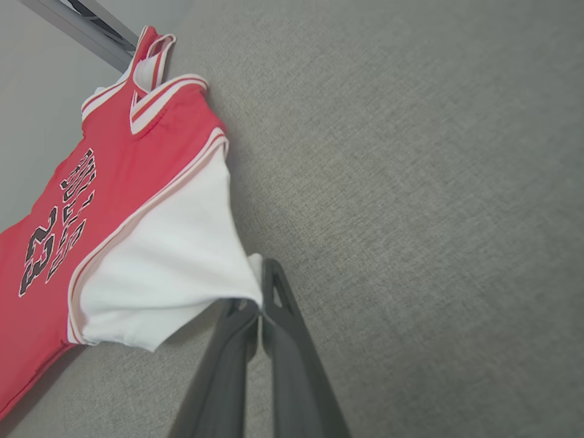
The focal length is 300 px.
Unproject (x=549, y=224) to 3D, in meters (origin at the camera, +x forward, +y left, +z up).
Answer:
(0.101, -0.080, -0.002)

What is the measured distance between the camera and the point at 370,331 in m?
0.117

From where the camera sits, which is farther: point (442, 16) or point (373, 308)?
point (442, 16)

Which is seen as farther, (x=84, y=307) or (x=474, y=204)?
(x=84, y=307)

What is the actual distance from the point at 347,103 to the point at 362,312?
0.330 ft

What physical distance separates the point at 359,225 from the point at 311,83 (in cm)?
9.2

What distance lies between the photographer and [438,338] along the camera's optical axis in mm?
106

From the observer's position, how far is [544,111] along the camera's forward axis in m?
0.112

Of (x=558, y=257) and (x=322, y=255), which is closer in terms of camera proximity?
(x=558, y=257)

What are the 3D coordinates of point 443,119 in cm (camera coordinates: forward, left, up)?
(12.9, -6.0, 3.9)

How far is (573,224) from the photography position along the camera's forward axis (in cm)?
9.8

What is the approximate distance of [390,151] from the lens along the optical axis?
0.135 meters

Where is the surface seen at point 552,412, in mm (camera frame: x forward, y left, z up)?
(87, -75, -56)

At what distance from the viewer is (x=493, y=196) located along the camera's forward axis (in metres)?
0.110

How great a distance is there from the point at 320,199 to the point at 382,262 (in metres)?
0.041

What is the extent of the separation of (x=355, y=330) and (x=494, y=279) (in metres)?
0.050

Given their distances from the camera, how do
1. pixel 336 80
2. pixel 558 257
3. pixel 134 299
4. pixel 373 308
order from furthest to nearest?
1. pixel 336 80
2. pixel 134 299
3. pixel 373 308
4. pixel 558 257

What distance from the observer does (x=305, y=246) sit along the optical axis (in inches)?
5.52

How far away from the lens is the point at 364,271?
12.4 centimetres

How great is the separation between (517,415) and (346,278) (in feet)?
0.221

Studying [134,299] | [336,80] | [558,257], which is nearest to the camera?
[558,257]

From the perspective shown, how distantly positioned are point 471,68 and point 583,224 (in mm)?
72

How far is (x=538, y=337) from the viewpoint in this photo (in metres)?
0.094
